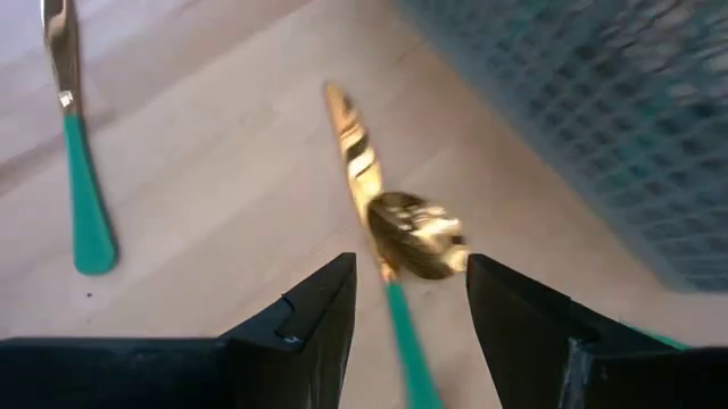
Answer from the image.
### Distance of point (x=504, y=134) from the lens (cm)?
~23.1 cm

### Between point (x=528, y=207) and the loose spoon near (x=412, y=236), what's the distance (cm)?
~7.7 cm

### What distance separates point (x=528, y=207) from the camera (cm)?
~22.0 cm

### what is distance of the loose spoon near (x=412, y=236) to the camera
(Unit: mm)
~199 mm

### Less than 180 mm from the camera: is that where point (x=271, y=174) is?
no

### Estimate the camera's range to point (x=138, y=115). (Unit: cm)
~22.5 cm

